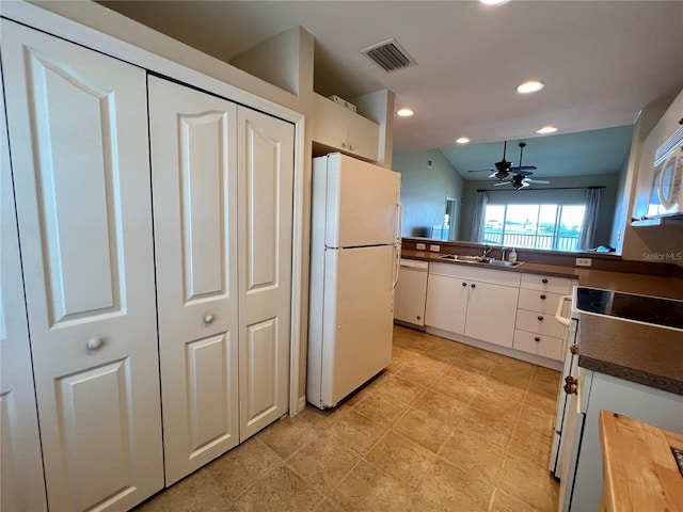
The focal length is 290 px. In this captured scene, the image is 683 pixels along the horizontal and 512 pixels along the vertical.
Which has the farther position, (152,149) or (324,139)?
(324,139)

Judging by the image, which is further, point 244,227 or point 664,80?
point 664,80

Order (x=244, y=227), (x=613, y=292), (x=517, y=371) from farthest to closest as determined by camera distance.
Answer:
(x=517, y=371), (x=613, y=292), (x=244, y=227)

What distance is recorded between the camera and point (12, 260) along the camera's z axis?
89cm

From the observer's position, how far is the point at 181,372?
1333 mm

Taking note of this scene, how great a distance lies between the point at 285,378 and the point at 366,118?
198 cm

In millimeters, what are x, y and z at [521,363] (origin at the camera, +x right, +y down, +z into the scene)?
(1731, 1032, 2773)

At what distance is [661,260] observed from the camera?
2.43 meters

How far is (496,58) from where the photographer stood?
1.76 metres

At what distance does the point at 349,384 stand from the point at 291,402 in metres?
0.42

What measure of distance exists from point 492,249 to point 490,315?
0.91 m

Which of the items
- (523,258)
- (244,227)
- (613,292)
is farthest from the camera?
(523,258)

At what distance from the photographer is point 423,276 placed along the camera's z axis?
10.8ft

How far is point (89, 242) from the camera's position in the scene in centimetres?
103

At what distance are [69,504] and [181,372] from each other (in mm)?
540

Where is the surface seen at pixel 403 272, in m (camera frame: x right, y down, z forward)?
(0.74, 0.20, 3.41)

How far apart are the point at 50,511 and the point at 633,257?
400 cm

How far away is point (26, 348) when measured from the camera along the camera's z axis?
93 cm

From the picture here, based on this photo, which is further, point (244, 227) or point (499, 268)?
point (499, 268)

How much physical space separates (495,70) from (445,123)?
108 centimetres

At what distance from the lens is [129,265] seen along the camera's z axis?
113 centimetres

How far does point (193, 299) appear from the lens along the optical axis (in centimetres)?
134

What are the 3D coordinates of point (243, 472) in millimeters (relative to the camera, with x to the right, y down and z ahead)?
(-503, 1113, 1484)
